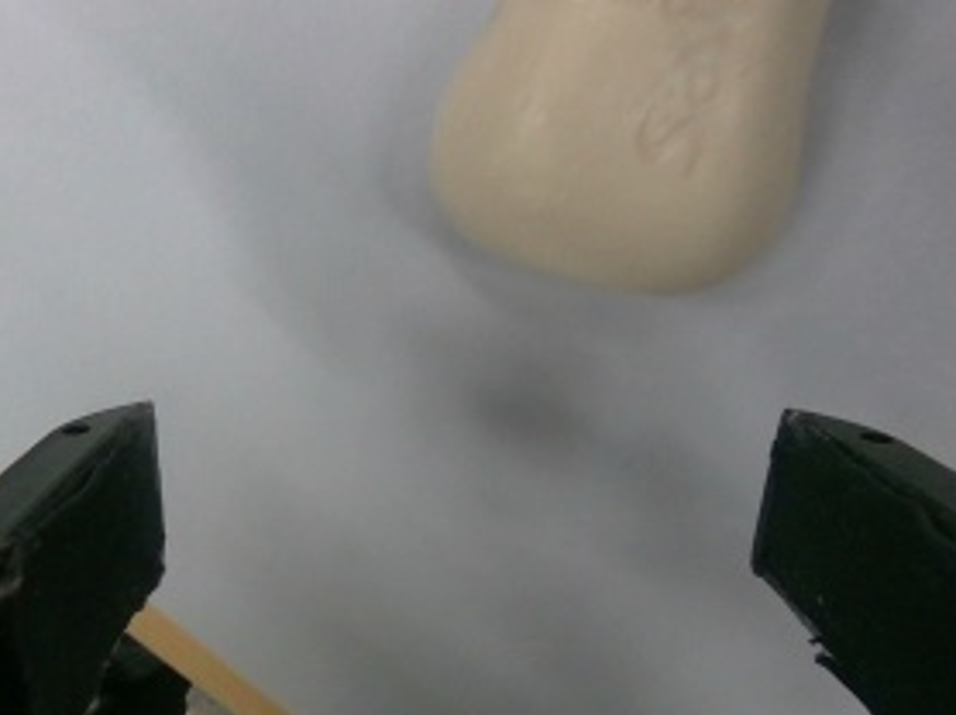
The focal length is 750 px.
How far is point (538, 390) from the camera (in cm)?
14.3
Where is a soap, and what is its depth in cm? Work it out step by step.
Position in the image: (613, 142)
Endpoints: (435, 146), (799, 146)
Size in pixels = 799 - 435 = 364 px
True size ≈ 4.8 cm
Distance = focal length * true size / size in pixels = 750 * 4.8 / 364 = 9.9 cm
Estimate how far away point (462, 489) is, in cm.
15.3
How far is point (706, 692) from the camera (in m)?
0.164
